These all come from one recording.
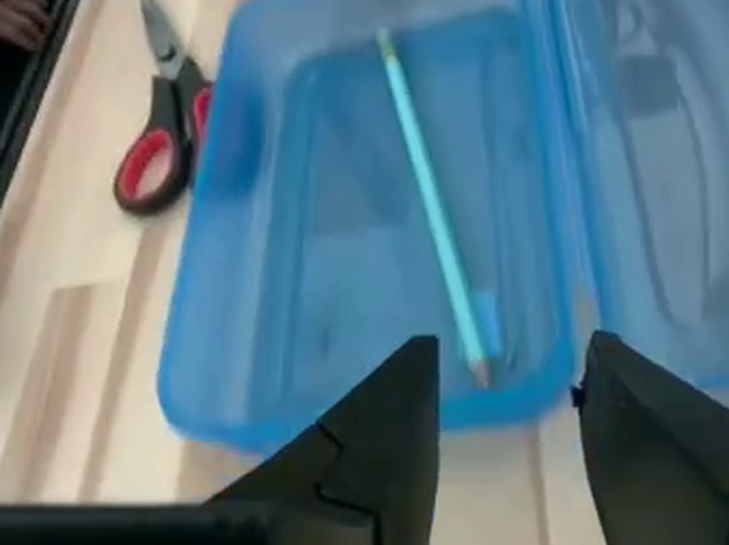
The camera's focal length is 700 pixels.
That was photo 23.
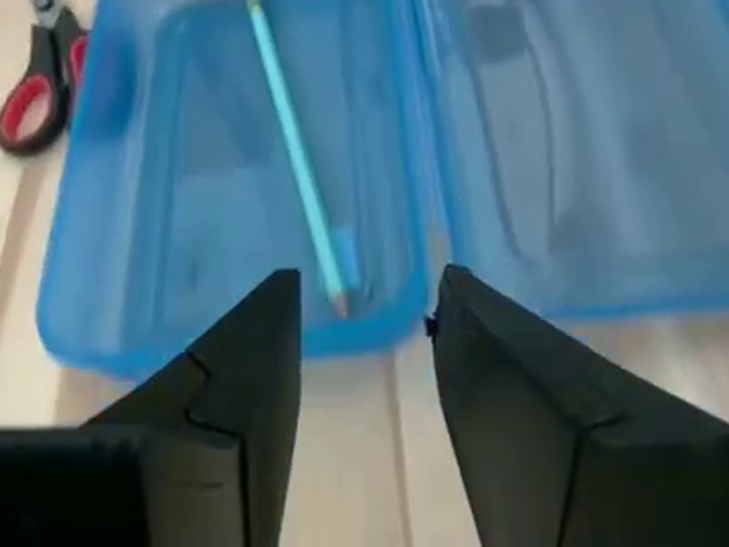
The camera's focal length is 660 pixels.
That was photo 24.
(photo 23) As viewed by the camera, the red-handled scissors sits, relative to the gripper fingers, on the left.
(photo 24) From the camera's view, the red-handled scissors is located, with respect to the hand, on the left.
